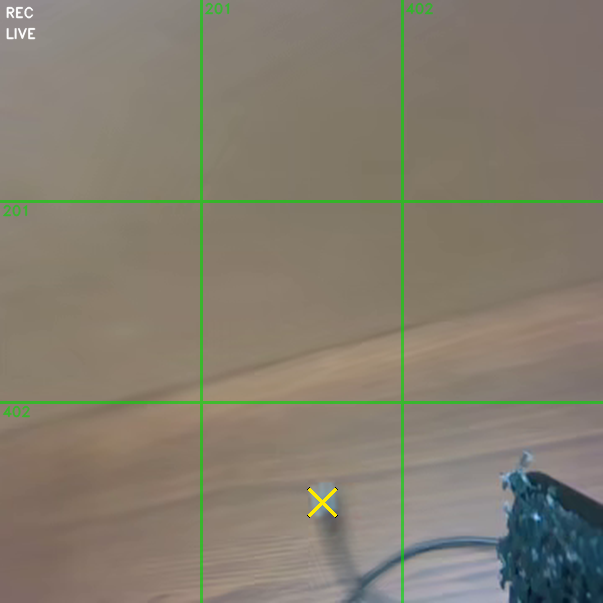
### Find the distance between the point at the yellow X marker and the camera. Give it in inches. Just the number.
19.5

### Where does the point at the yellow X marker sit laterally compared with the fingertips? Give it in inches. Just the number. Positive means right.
2.5

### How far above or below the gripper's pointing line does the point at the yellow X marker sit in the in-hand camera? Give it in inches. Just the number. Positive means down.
11.9

